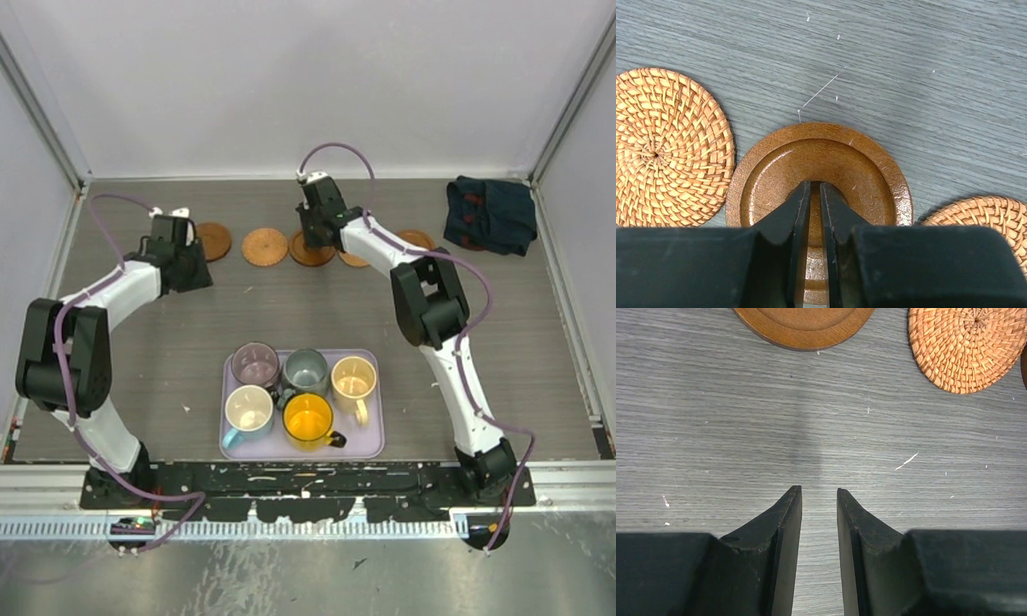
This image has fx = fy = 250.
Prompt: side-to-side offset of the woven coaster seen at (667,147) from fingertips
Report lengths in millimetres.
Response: 92 millimetres left

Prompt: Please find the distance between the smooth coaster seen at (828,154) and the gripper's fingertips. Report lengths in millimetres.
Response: 21 millimetres

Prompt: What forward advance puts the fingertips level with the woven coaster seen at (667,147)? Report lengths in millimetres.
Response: 23 millimetres

